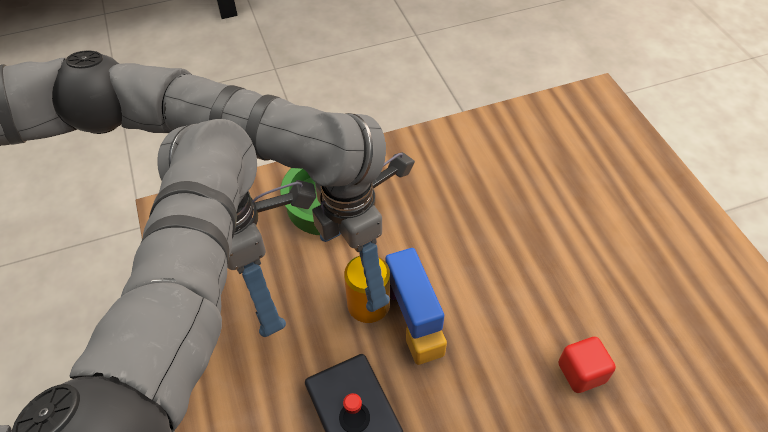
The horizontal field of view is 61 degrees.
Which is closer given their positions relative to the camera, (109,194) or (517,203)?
(517,203)

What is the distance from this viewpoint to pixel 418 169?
49.00 inches

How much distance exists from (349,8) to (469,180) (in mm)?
1816

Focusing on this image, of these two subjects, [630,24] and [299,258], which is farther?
[630,24]

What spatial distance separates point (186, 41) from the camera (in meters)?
2.692

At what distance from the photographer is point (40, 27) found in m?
2.754

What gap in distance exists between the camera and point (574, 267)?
1.112 metres

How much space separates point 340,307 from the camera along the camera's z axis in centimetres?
106.9

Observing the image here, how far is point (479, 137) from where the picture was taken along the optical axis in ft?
4.242

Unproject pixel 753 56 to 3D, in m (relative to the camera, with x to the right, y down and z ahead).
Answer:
(1.473, -0.636, 2.609)

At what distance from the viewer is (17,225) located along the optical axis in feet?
7.020

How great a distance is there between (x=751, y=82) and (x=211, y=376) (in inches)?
94.00

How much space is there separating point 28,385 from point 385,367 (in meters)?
1.296

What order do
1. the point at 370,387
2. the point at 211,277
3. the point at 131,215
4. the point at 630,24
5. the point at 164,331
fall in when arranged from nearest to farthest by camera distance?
the point at 164,331
the point at 211,277
the point at 370,387
the point at 131,215
the point at 630,24

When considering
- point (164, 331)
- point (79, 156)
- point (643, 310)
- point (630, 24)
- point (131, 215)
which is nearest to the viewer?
point (164, 331)

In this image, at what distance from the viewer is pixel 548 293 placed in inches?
42.59

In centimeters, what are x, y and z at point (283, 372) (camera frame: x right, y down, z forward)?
(-15.4, 24.0, 100.3)

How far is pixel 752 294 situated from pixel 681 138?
1.410 metres

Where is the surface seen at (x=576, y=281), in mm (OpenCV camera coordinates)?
(322, 110, 1095)

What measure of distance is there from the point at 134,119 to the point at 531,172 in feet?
2.402

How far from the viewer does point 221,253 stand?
54.0 centimetres

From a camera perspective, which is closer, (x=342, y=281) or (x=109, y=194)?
(x=342, y=281)

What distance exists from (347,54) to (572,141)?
5.025 feet
